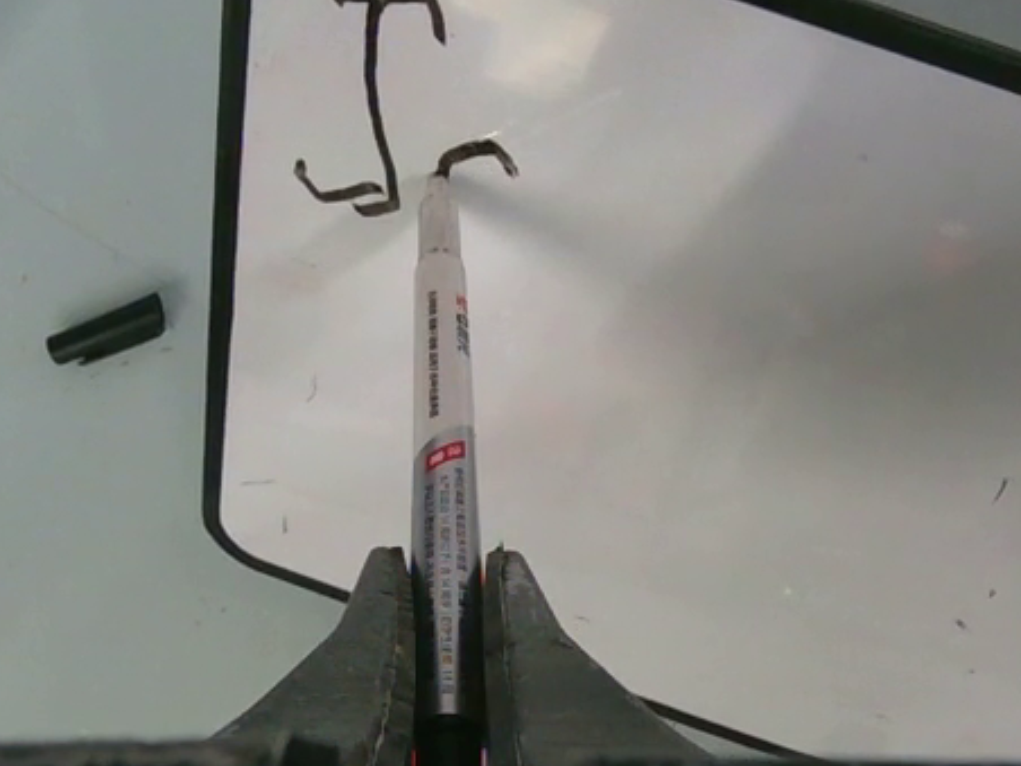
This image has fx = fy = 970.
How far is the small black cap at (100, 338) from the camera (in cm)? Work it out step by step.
True size ~ 4.2 cm
Endpoints: (53, 358), (164, 311)
Size in the image = sqrt((164 - 53)**2 + (358 - 311)**2) = 121 px
Distance from the camera = focal length * true size / size in the image = 970 * 4.2 / 121 = 33.7 cm
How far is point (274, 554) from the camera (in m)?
0.311
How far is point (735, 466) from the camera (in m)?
0.237
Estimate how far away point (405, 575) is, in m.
0.126
